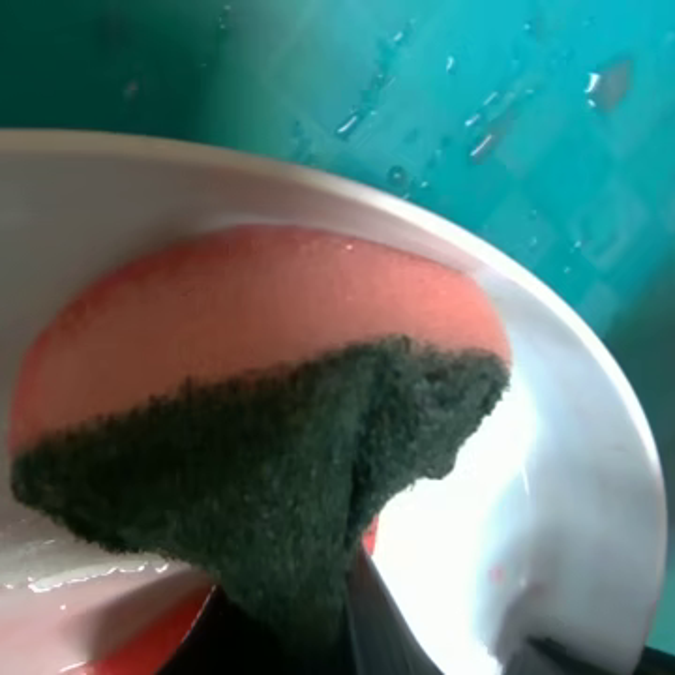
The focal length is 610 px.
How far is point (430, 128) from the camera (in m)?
0.08
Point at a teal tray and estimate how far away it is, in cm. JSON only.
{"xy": [653, 139], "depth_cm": 9.0}
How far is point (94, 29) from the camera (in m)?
0.06
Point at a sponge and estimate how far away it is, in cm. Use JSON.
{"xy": [265, 377], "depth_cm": 7.1}
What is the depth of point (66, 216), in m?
0.07
